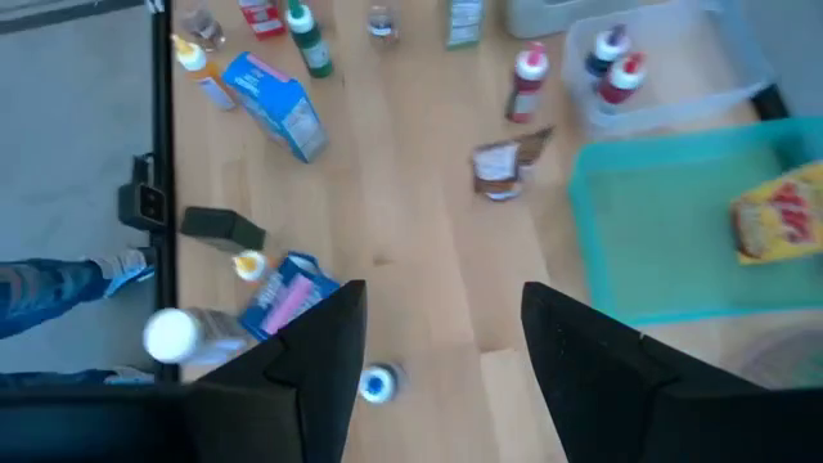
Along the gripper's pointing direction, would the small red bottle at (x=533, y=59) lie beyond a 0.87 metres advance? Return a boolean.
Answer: false
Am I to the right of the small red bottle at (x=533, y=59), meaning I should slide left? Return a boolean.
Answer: false
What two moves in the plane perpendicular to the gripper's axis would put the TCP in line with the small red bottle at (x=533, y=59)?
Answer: 0.114 metres to the right, 0.068 metres up
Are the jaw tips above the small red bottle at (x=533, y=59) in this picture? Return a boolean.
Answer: false
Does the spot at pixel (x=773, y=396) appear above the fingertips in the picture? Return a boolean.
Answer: false
